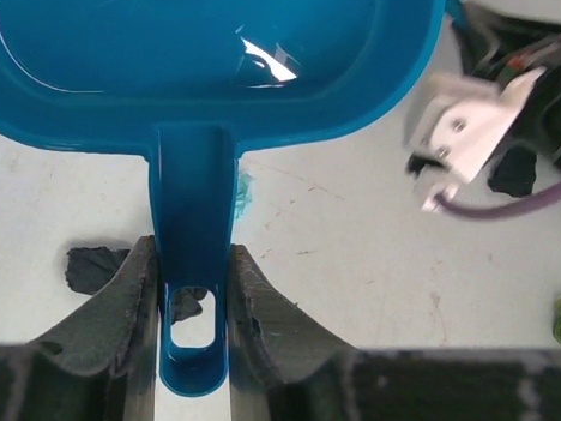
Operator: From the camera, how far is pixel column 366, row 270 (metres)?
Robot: 0.400 metres
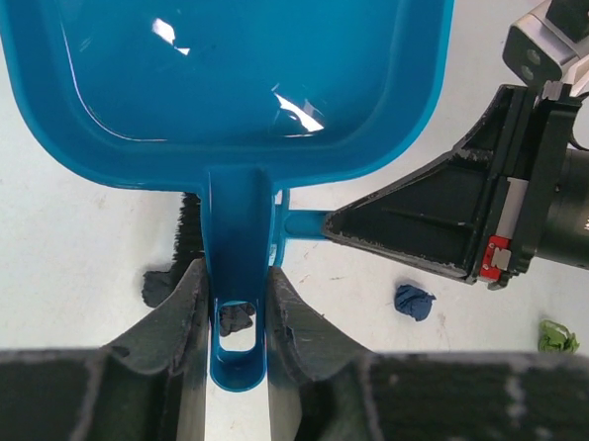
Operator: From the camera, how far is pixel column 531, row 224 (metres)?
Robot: 0.203 metres
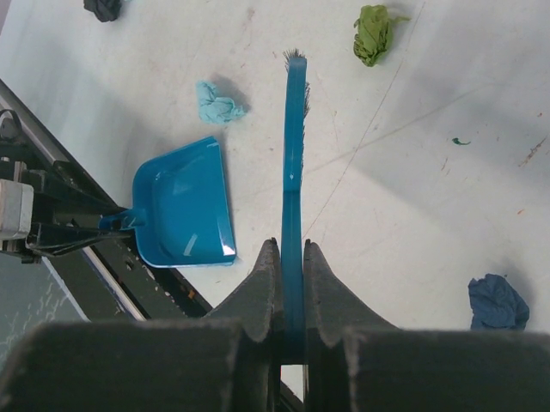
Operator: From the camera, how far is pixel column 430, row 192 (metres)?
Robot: 0.269 metres
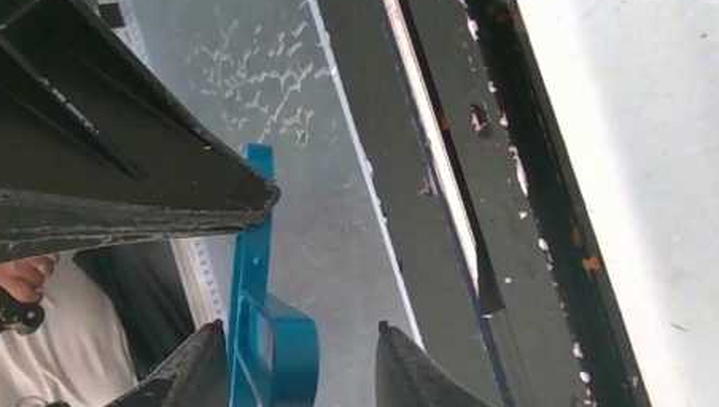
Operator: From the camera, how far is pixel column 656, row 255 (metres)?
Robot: 0.293 metres
